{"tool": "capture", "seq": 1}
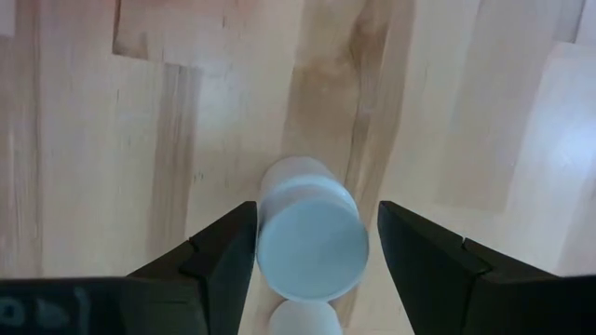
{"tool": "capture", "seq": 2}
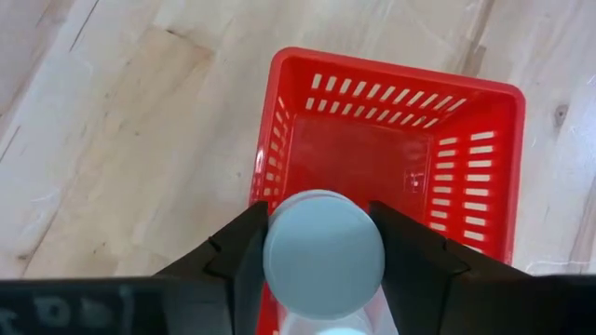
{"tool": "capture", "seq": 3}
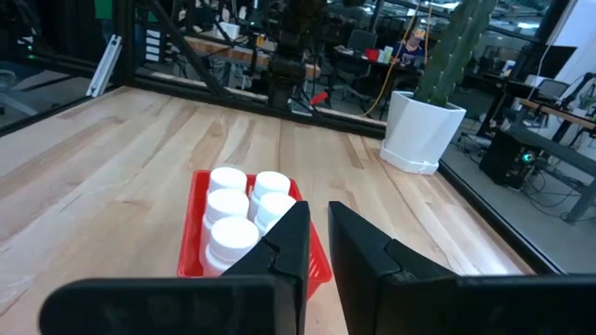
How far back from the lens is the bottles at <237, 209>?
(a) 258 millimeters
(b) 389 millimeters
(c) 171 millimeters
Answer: (a)
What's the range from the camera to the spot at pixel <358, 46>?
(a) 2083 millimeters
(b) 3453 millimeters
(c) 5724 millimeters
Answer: (b)
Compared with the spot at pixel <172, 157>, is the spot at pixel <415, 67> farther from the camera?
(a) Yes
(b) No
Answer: (a)
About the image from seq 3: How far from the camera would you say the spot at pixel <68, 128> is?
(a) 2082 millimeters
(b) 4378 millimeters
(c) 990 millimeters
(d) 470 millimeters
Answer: (d)
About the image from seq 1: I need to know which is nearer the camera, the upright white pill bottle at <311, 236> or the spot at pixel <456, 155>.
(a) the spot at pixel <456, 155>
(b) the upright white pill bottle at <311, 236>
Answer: (b)
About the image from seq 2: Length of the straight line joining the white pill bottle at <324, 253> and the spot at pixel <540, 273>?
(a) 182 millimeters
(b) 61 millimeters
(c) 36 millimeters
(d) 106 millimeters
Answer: (a)
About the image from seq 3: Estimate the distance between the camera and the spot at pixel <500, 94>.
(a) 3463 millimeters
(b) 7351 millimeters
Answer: (a)
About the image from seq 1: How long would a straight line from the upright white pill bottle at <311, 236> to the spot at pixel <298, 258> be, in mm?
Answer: 8 millimeters
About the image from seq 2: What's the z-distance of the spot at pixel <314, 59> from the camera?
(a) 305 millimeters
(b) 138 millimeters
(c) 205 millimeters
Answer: (b)
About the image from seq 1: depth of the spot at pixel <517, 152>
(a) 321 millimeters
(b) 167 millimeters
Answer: (b)
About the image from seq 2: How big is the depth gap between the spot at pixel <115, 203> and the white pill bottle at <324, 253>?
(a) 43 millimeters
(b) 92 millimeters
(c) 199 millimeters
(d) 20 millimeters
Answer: (b)
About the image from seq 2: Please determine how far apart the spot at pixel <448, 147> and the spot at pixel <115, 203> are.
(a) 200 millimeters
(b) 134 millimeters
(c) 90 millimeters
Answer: (a)
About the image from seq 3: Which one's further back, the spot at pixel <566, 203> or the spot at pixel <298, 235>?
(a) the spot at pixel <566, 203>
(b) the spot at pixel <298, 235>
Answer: (a)
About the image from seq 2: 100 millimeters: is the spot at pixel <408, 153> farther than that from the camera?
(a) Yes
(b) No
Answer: (a)
